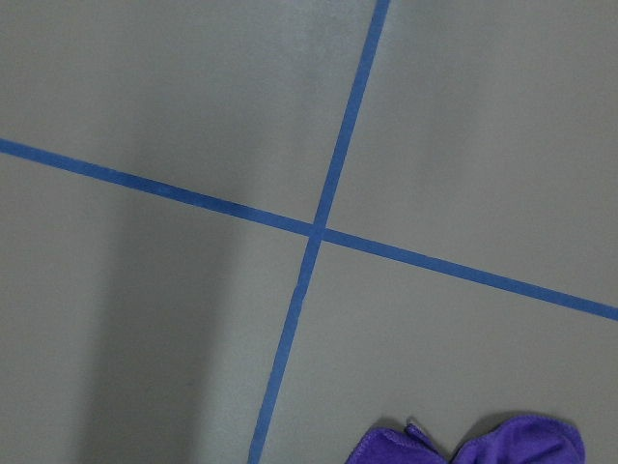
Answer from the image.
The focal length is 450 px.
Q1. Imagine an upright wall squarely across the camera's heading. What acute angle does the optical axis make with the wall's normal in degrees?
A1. 86°

